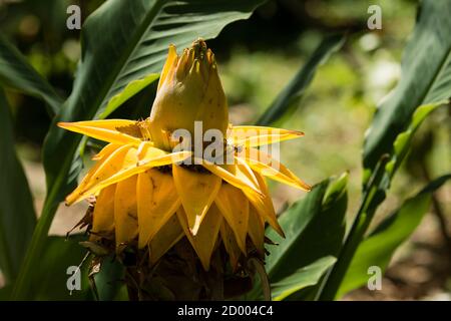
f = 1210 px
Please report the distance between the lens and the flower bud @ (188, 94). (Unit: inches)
30.9 inches.
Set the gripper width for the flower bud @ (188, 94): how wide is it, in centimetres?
4.7 centimetres.
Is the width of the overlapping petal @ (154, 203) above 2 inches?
No.
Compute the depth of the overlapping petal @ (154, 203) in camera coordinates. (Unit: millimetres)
758 millimetres.
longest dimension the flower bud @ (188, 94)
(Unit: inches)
2.9 inches.
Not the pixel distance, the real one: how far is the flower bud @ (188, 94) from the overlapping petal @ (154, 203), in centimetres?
7.7 centimetres.
